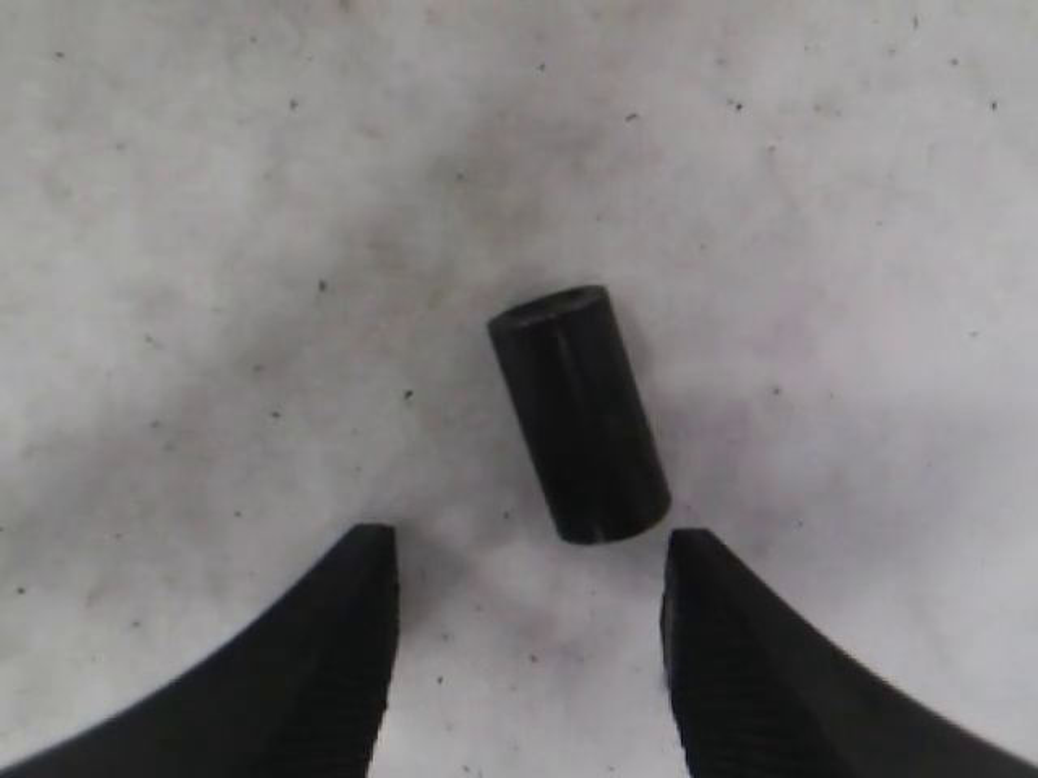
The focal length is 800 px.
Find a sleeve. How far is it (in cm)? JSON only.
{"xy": [579, 415], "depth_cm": 10.9}
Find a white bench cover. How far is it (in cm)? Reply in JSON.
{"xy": [195, 193], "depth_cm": 11.0}
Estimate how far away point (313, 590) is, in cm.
9.3
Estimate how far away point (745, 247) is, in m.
0.124
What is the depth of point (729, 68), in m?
0.119
